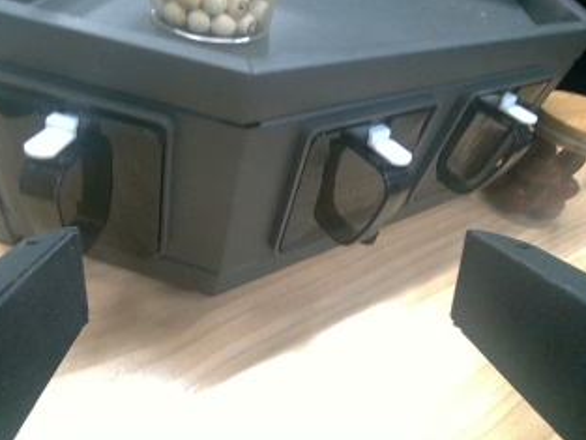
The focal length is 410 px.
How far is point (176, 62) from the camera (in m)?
0.12
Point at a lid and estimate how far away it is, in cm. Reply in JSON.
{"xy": [583, 122], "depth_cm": 23.2}
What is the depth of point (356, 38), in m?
0.21
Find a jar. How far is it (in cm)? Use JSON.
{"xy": [212, 17], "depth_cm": 16.9}
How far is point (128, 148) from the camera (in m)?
0.15
